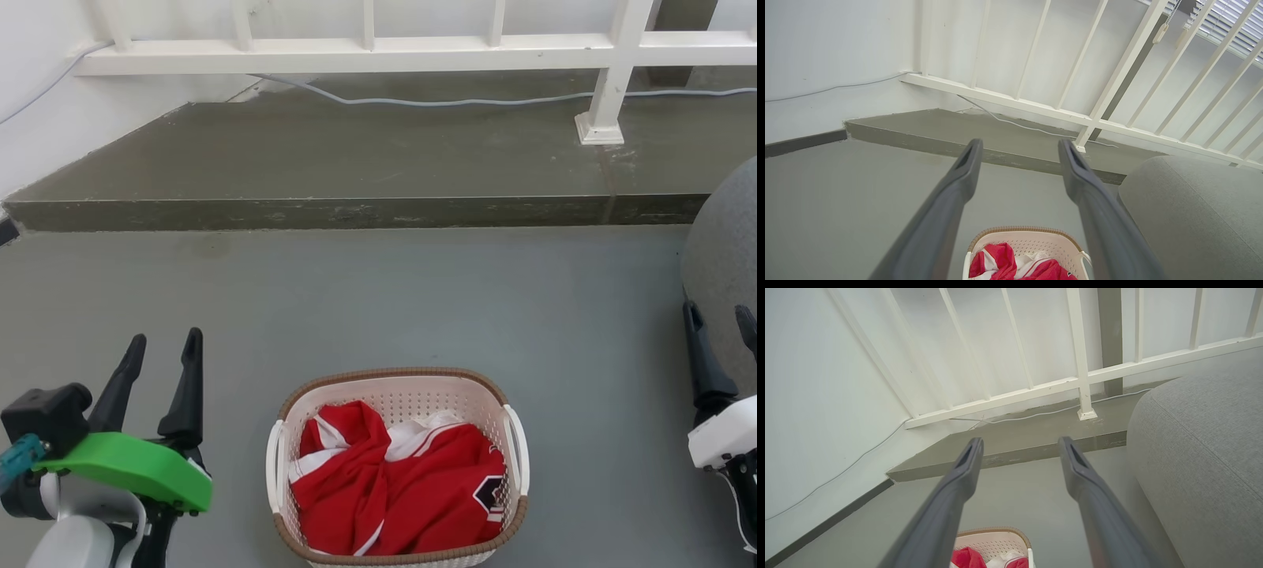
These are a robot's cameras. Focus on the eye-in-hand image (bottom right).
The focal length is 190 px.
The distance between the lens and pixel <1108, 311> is 29.7 in.
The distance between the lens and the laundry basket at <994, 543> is 18.2 in.
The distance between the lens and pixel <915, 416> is 35.7 in.
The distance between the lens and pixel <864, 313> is 28.3 in.
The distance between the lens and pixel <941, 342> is 35.6 in.
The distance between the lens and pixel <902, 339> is 31.7 in.
